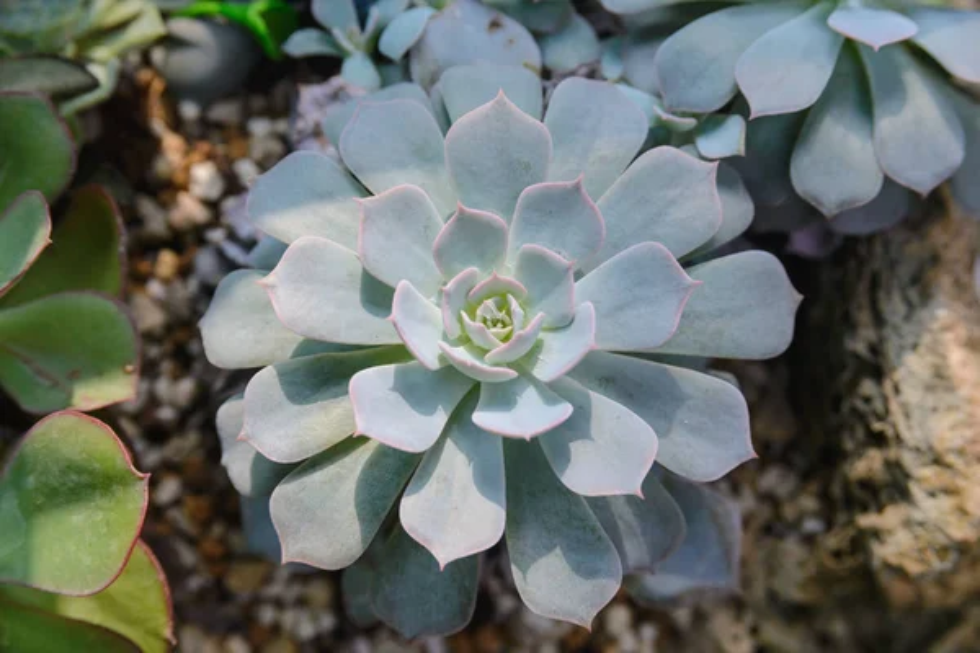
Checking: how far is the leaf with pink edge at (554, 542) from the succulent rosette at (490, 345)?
52 mm.
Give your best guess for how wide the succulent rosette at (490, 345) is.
140 mm.
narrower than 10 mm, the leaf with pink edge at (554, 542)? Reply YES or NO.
NO.
